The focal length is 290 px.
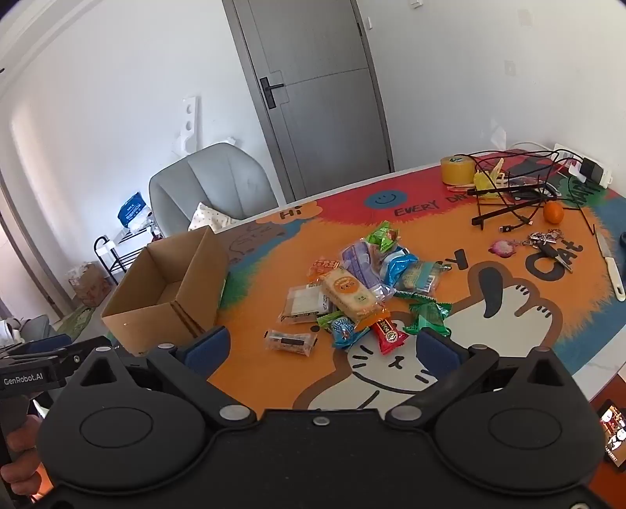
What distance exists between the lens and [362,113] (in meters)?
1.897

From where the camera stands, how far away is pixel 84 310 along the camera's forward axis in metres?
2.008

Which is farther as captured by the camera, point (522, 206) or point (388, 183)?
point (388, 183)

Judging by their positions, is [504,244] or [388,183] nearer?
[504,244]

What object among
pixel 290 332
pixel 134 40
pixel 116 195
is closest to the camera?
pixel 290 332

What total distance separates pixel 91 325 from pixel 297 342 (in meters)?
2.397

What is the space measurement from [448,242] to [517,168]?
0.389 m

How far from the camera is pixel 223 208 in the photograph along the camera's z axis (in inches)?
42.78

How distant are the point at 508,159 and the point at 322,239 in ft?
1.885

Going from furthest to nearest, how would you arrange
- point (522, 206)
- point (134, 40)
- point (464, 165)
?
point (134, 40) → point (464, 165) → point (522, 206)

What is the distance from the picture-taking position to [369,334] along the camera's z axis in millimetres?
338

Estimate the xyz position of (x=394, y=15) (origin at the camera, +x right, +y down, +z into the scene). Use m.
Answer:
(0.381, -1.283, 1.110)

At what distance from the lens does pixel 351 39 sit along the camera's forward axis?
1.584m

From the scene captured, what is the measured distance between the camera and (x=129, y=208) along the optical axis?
5.977 feet

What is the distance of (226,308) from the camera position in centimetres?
44.6

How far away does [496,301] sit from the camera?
0.320 m

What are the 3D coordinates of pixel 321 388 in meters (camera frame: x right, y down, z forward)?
(0.000, 0.141, 0.294)

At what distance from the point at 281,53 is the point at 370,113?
2.495 feet

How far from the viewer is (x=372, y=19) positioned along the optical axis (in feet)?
4.454

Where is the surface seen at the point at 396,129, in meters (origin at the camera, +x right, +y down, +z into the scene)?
(0.502, -0.866, 1.783)

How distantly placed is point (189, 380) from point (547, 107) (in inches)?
37.55

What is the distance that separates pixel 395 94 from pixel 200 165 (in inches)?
49.67

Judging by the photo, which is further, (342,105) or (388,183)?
(342,105)
